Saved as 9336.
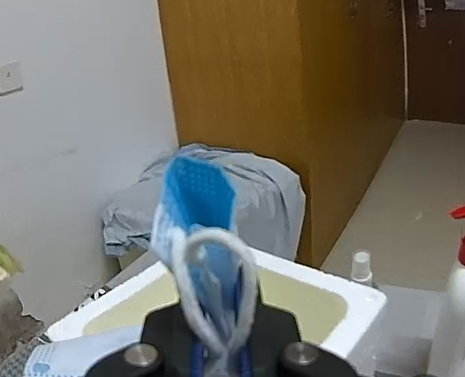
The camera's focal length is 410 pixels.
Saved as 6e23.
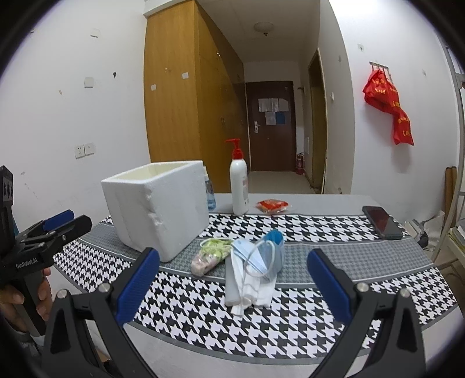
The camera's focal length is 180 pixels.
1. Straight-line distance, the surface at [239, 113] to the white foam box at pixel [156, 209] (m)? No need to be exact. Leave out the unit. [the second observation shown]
3.1
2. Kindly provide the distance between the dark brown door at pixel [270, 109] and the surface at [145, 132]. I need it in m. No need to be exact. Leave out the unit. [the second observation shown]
2.8
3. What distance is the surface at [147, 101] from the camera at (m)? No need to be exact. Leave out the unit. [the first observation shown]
1.6
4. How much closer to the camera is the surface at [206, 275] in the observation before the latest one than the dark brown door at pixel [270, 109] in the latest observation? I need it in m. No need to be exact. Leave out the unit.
3.4
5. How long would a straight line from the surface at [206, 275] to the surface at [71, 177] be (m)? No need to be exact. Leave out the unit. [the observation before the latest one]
1.3
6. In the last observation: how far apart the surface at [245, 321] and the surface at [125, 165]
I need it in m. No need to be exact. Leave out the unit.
1.6
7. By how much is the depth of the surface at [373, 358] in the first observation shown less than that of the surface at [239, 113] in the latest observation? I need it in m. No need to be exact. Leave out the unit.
2.6
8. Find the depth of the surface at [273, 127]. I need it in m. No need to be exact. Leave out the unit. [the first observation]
1.5
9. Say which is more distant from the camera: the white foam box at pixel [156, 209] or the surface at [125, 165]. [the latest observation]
surface at [125, 165]
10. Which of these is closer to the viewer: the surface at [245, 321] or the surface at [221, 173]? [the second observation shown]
surface at [245, 321]
